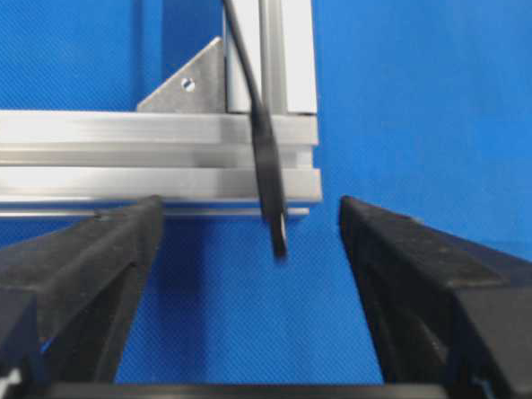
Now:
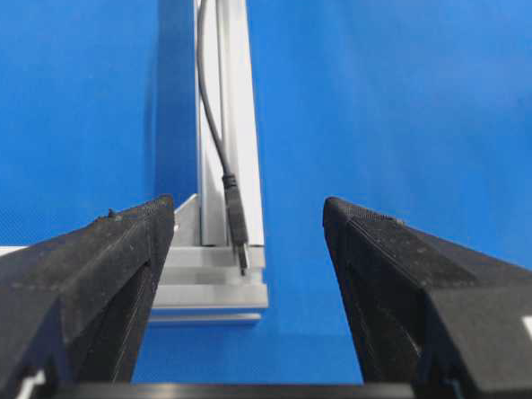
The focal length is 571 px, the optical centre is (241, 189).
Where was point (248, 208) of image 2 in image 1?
[294, 57]
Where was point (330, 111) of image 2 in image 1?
out of view
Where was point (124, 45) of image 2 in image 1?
out of view
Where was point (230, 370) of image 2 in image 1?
[264, 283]
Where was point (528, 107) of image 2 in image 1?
out of view
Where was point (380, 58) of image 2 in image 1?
out of view
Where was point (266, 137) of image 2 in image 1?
out of view
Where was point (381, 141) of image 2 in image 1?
out of view
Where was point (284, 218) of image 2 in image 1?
[345, 75]
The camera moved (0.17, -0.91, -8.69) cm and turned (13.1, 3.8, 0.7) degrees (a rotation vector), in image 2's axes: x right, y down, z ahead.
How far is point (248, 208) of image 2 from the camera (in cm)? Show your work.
In image 1: (294, 57)
Lens distortion: small
Without the rotation = (294, 57) rotated by (-13.1, -3.8, -0.7) degrees = (254, 190)
Disparity in y = 190 - 208 = -18 px
Pixels from centre = 190 - 189 = 1 px
Depth = (focal length · move down - pixels from centre · move ahead) / disparity = (571 · (-0.91) - 1 · (-8.69)) / (-18) = (-519.61 - (-8.69)) / (-18) = -510.92 / (-18) = 28.4 cm
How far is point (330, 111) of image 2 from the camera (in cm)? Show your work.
In image 1: out of view, so can't triangulate
Estimated depth ≈ 36.8 cm
